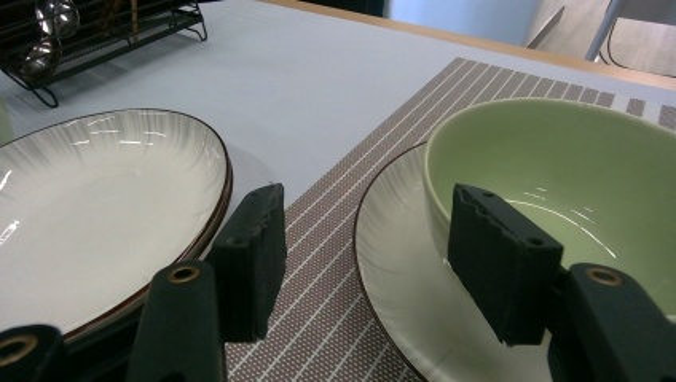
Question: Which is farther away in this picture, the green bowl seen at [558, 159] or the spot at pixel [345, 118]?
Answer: The spot at pixel [345, 118]

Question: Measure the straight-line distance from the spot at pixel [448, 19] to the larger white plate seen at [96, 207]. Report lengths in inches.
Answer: ~73.2 inches

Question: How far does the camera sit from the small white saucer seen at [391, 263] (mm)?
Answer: ~182 millimeters

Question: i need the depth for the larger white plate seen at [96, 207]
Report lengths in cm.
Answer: ~22.8 centimeters

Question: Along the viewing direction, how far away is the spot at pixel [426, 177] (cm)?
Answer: ~14.0 centimeters

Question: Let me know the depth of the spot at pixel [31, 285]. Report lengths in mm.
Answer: ~188 millimeters

